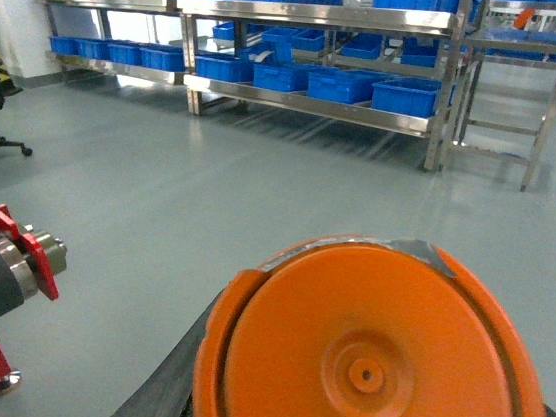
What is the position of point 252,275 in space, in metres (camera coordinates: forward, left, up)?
(0.078, 0.005, -0.013)

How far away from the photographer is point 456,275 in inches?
2.86

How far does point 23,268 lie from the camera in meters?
0.490

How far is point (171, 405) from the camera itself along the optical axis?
0.074 m

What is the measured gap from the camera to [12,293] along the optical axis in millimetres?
479

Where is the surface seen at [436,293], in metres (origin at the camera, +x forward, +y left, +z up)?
(0.072, -0.029, -0.015)

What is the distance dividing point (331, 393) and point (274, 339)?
0.014m

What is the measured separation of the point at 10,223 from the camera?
526mm

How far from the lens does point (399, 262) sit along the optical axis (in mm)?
74

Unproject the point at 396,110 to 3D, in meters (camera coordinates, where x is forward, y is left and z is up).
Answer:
(2.343, -0.690, 0.570)

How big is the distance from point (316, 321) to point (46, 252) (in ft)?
1.736

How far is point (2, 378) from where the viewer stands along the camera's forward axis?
1144 mm

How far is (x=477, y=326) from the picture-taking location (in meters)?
0.070

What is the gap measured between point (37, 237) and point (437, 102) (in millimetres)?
2323

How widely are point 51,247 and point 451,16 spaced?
2098mm

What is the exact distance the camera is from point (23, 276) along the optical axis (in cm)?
48.8
